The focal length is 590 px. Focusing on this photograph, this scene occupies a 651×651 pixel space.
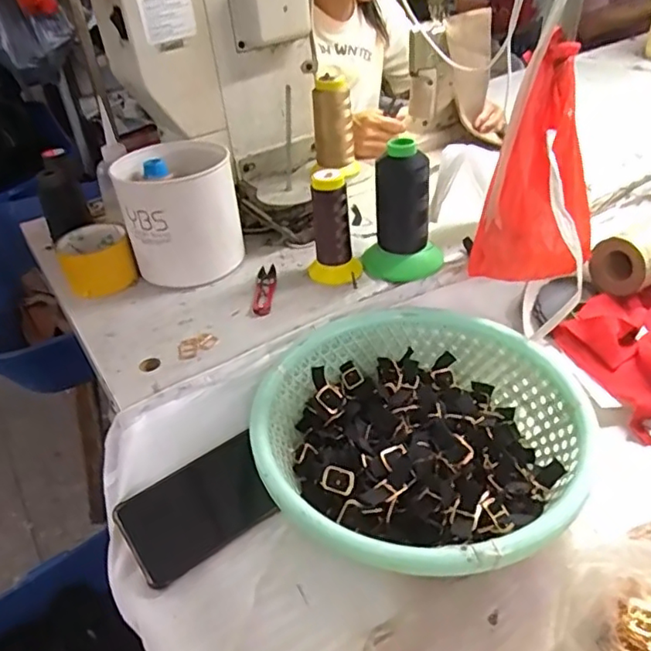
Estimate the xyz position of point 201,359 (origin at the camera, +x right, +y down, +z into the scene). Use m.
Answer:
(-0.118, 0.032, 0.552)

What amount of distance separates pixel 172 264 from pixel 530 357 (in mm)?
400

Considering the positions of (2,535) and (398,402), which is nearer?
(398,402)

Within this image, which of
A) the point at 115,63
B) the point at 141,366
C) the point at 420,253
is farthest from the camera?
the point at 115,63

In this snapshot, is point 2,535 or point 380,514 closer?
point 380,514

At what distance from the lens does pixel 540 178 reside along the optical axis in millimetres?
541

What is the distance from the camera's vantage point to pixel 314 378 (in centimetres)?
55.9

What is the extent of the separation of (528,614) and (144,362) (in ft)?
1.265

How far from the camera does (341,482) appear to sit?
0.455 m

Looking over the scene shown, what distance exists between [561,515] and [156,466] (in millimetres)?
343

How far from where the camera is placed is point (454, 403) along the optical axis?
0.503 metres

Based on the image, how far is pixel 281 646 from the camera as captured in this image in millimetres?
430

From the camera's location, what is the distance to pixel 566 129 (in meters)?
0.520

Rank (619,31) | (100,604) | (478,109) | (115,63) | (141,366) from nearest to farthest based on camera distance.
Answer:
1. (141,366)
2. (115,63)
3. (478,109)
4. (100,604)
5. (619,31)

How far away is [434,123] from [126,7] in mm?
548

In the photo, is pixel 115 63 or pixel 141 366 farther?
pixel 115 63

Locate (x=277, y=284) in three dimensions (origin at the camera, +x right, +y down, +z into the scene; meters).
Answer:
(-0.053, -0.045, 0.650)

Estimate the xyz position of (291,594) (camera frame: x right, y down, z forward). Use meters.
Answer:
(-0.027, 0.210, 0.462)

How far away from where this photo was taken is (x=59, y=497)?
4.881ft

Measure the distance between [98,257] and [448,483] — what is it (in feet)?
1.569

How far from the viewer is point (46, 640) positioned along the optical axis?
3.571 feet

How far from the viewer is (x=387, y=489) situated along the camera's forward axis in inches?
17.38

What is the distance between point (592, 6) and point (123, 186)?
167.5 centimetres
